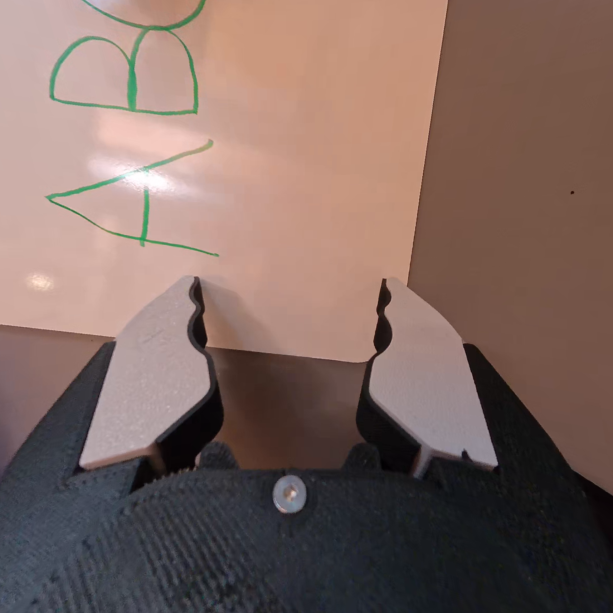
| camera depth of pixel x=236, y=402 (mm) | 150 |
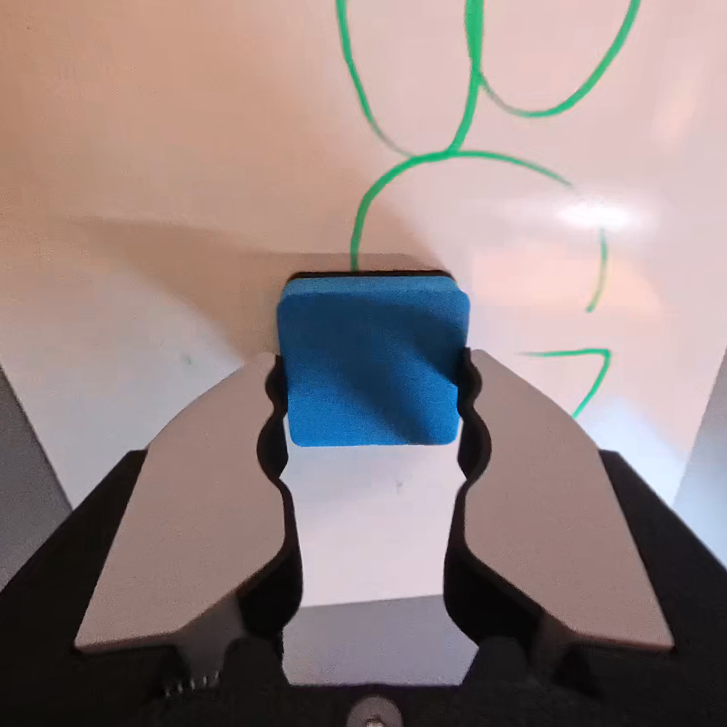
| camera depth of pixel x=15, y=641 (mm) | 60 |
